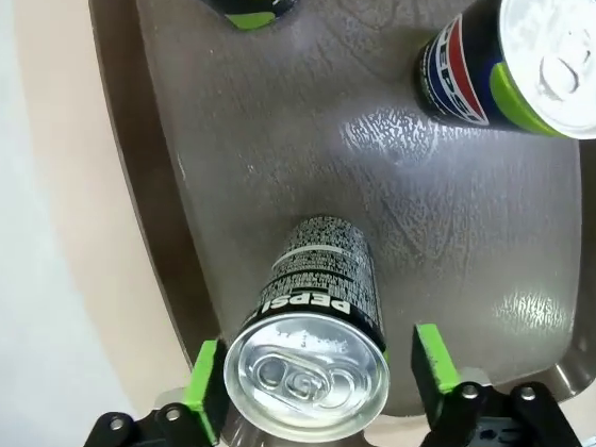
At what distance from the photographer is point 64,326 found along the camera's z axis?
269 mm

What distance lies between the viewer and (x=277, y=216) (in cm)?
22.2

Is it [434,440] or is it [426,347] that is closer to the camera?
[434,440]

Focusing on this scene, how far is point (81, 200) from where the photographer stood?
0.766 ft

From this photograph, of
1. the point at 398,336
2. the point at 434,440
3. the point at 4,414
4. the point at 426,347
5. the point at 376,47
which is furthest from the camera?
the point at 4,414

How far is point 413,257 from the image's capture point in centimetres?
22.2

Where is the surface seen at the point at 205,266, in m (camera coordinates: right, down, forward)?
(-0.058, 0.027, 0.236)

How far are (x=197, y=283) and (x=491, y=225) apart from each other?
0.607 ft

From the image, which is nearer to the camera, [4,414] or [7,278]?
[7,278]

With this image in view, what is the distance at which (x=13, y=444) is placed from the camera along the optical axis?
360mm

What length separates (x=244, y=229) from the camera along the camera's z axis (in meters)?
0.226

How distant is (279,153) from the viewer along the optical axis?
21.2 centimetres

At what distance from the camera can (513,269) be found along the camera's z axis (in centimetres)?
21.8

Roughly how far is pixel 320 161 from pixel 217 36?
0.092 metres

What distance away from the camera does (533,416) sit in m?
0.076

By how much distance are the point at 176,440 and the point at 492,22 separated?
0.134 meters

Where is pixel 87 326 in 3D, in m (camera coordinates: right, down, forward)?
(-0.166, 0.079, 0.265)

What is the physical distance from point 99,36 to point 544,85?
8.33 inches

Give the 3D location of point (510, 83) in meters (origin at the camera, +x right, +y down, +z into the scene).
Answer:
(0.055, -0.037, 0.085)

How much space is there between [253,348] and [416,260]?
14.1 centimetres

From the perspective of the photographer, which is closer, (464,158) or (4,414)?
(464,158)

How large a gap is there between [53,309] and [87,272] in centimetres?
5.9

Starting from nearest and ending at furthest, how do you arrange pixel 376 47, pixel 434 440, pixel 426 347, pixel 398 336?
pixel 434 440 → pixel 426 347 → pixel 376 47 → pixel 398 336
